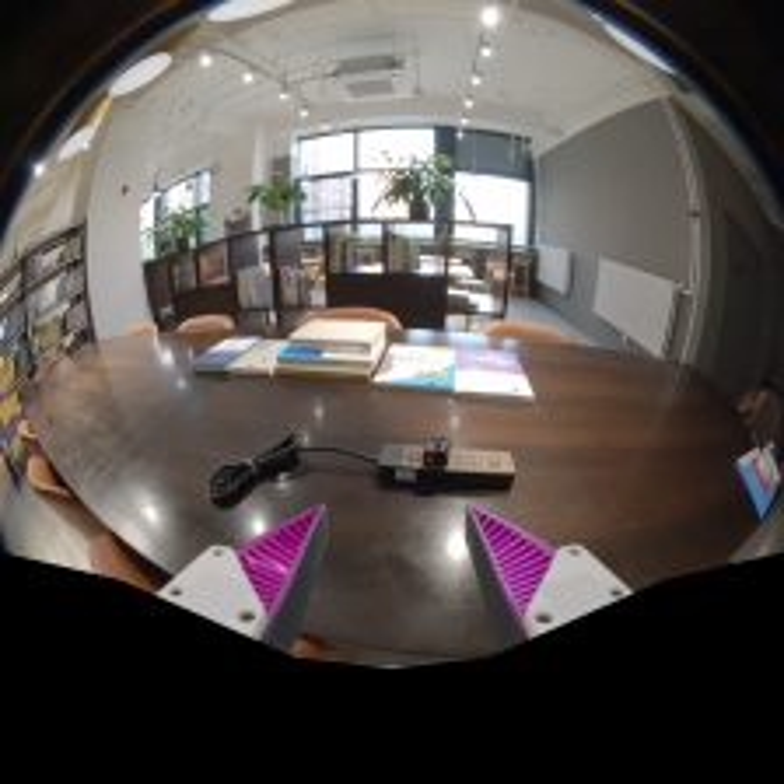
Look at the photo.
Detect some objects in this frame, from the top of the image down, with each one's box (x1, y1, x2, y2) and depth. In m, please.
- green potted plant: [371, 154, 455, 220]; 1.605 m
- green potted plant: [248, 172, 308, 224]; 1.839 m
- green potted plant: [154, 210, 210, 256]; 1.822 m
- white radiator: [536, 245, 570, 294]; 4.374 m
- brown chair: [298, 308, 402, 329]; 1.203 m
- brown chair: [175, 315, 234, 332]; 1.298 m
- thick white book: [290, 318, 385, 354]; 0.817 m
- brown chair: [483, 322, 574, 343]; 1.109 m
- blue white book: [192, 336, 262, 371]; 0.856 m
- thick white book: [228, 340, 287, 374]; 0.860 m
- colorful paperback book: [374, 343, 455, 392]; 0.813 m
- colorful paperback book: [276, 343, 385, 371]; 0.781 m
- purple white book: [455, 350, 536, 402]; 0.769 m
- power strip: [378, 444, 514, 490]; 0.459 m

